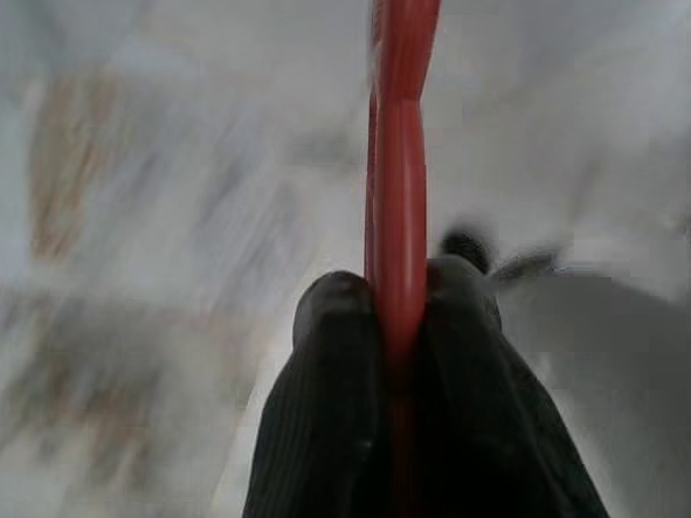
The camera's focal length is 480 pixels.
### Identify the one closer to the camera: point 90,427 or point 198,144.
Point 198,144.

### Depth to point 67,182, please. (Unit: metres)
0.756 m.

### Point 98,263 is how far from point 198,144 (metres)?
0.262 m.

